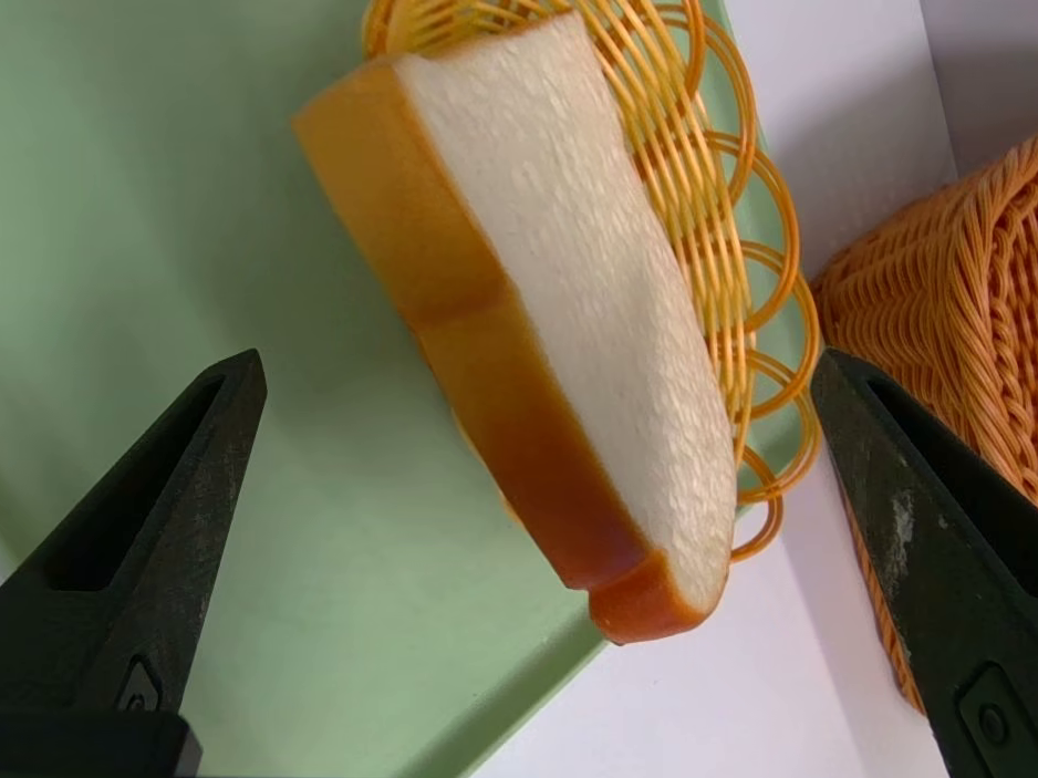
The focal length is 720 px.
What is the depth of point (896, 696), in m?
0.350
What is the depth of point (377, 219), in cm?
11.2
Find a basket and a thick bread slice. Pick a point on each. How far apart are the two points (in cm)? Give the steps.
Basket: pixel (682, 151), depth ≈ 20.4 cm
Thick bread slice: pixel (465, 142), depth ≈ 11.2 cm
Gap in the image plane ≈ 6.8 cm
Depth gap = 20.4 - 11.2 = 9.2 cm
Straight-line distance = sqrt(gap in the image plane^2 + depth gap^2) = sqrt(6.8^2 + 9.2^2) = 11.4 cm
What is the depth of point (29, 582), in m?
0.072
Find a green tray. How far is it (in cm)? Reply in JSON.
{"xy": [52, 230], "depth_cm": 15.6}
